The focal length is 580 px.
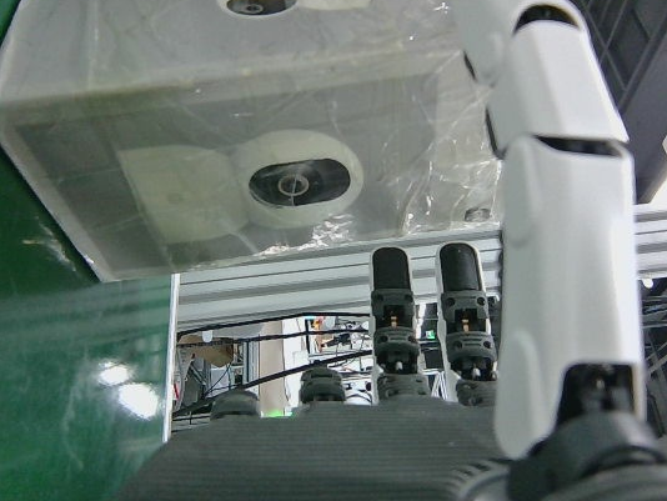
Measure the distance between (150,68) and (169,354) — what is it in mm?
206

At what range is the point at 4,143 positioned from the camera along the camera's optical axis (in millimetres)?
153

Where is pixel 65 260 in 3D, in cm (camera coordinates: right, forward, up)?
(-9.2, 20.0, -0.3)

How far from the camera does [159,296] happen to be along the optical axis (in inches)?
12.49

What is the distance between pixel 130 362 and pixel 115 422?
0.109ft

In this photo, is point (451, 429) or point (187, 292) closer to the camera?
point (451, 429)

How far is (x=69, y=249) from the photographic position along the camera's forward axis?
205mm

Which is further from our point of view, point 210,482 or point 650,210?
point 650,210

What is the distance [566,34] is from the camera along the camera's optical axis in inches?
3.55

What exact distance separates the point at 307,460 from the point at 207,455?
1.7cm

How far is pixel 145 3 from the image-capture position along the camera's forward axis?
17.6 cm

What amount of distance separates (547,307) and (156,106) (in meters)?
0.119

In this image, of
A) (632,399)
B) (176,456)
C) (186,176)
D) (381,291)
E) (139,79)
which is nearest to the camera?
(632,399)

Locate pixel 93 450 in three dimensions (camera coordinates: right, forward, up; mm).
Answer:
(-84, 203, -70)

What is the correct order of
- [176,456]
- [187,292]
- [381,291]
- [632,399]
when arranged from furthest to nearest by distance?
1. [187,292]
2. [381,291]
3. [176,456]
4. [632,399]

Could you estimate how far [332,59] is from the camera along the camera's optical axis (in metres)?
0.152

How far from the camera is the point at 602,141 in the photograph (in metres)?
0.082

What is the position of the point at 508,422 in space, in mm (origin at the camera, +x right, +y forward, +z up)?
(25, 81, -24)

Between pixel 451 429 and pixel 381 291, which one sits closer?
pixel 451 429

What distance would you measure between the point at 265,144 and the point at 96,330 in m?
0.106

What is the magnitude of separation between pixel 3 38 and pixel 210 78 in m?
0.074

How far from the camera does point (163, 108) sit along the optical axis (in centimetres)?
15.7

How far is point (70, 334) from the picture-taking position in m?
0.197
